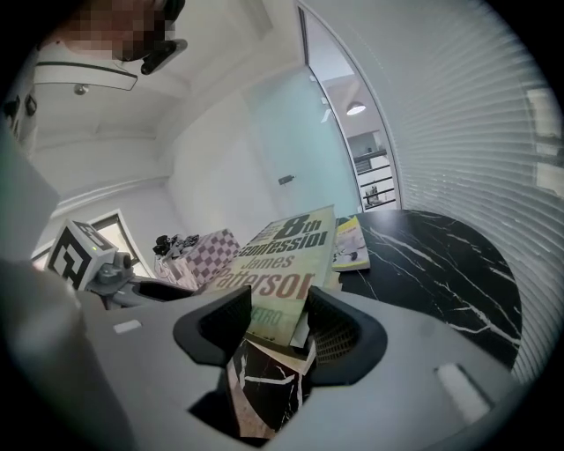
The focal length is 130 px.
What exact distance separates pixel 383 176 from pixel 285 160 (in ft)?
4.836

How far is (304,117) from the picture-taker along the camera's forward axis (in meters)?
1.360

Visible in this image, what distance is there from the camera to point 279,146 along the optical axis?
5.034ft

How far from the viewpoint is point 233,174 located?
1756 millimetres

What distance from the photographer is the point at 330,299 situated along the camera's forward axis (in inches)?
2.76

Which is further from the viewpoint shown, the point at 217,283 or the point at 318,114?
the point at 318,114

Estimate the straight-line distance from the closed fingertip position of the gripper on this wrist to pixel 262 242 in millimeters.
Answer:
69

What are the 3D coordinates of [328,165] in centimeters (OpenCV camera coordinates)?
(56.9, -72.5, 151.9)

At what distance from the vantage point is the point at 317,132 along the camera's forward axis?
140.1 cm

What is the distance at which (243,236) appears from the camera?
6.874 feet

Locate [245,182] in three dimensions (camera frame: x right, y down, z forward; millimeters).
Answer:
(-510, -570, 1772)

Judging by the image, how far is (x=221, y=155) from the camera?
1680mm

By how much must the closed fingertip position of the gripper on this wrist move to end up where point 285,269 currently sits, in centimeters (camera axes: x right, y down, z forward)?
(1.0, -1.1, 1.3)

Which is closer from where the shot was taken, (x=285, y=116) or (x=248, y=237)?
(x=285, y=116)

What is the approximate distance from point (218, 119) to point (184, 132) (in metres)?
0.707

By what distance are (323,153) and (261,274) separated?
171.5 cm

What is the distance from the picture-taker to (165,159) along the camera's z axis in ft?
6.049

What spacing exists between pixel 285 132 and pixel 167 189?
2.350 m

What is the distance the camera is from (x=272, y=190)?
1750mm

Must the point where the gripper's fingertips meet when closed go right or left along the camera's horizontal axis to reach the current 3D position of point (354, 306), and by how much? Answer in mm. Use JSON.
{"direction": "right", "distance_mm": 46}

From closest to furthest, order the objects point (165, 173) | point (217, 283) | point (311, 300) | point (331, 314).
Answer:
point (331, 314) < point (311, 300) < point (217, 283) < point (165, 173)

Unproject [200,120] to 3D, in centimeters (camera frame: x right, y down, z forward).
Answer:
(-123.8, -157.4, 152.9)

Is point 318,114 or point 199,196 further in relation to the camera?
point 199,196

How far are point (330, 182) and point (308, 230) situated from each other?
1.645 meters

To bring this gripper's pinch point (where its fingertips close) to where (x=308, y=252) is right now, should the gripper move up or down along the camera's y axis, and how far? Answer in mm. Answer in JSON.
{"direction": "up", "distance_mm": 26}

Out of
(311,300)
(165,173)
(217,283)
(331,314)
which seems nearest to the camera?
(331,314)

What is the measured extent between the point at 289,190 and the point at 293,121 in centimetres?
88.8
